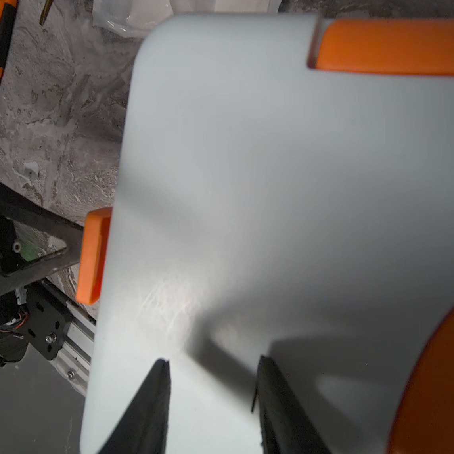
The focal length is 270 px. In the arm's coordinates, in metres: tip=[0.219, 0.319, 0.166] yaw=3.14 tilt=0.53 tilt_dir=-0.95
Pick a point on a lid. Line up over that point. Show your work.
Lid: at (301, 197)
Going straight down, the gripper lands at: (222, 369)
Error right in the image: about 0.027 m
Error up in the image: about 0.059 m
Image right, in the arm's axes = (cos(yaw), sin(yaw)) = (cos(3.14), sin(3.14)) = (-1.000, 0.002)
Image up, in the arm's axes = (-sin(yaw), cos(yaw)) = (-0.002, -1.000)
Move = error right * image right + error up * image up = 0.027 * (-1.000, 0.002) + 0.059 * (-0.002, -1.000) = (-0.027, -0.059) m
New position = tip + move = (0.219, 0.319) + (-0.027, -0.059) = (0.192, 0.260) m
Length of the move = sqrt((-0.027)^2 + (-0.059)^2) = 0.065 m
Lined up to begin with (within 0.02 m)? 0.065 >= 0.02, so no
